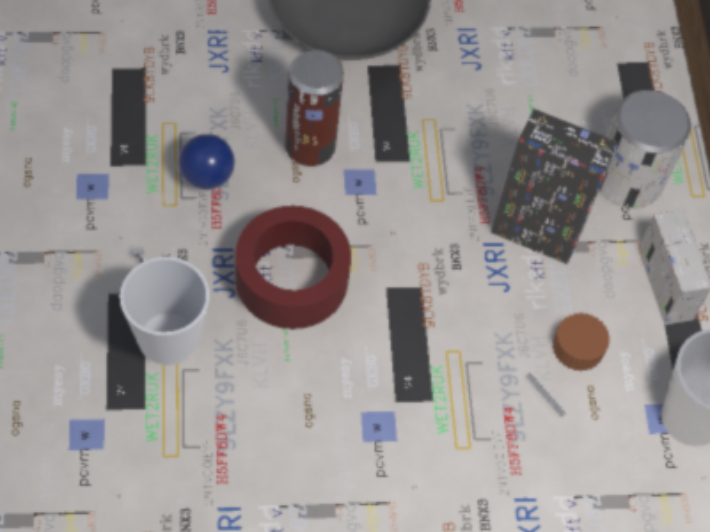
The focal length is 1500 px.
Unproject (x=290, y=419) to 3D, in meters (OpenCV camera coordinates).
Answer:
(-0.061, 0.144, 1.406)

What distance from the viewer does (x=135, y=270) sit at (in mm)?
1373

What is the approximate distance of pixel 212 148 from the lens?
58.34 inches

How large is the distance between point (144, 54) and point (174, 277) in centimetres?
31.5

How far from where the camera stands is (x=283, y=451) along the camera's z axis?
139.0 centimetres

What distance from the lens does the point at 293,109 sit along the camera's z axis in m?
1.468

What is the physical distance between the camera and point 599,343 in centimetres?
144.2

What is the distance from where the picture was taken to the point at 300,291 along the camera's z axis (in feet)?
4.656

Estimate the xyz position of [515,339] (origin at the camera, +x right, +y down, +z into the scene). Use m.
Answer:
(0.156, 0.072, 1.465)

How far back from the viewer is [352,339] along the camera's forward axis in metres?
1.452

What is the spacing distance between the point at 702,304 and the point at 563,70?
0.321 meters

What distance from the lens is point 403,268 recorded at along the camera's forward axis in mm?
1495

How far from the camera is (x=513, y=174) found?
1.424 metres

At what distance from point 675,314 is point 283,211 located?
1.292 ft

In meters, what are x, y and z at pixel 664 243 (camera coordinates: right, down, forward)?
(0.297, -0.021, 1.451)
